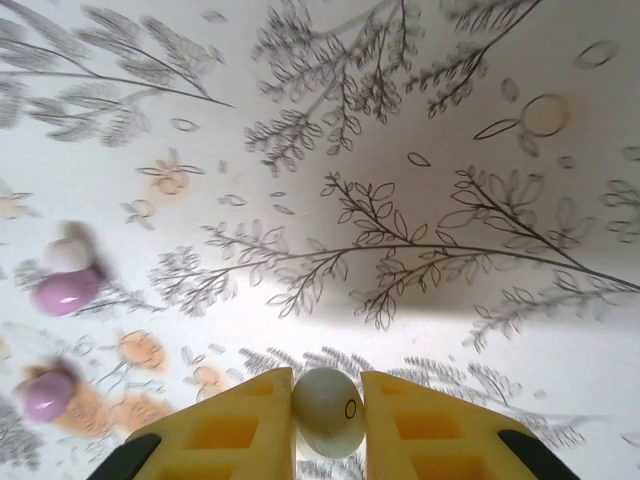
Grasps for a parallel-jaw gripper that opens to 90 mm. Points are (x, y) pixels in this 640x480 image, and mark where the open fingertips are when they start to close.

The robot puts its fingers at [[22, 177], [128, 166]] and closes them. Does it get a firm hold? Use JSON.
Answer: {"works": false, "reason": "misses"}

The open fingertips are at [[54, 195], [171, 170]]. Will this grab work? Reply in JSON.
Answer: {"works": false, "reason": "misses"}

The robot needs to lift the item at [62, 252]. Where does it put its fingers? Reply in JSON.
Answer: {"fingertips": [[29, 270], [122, 268]]}

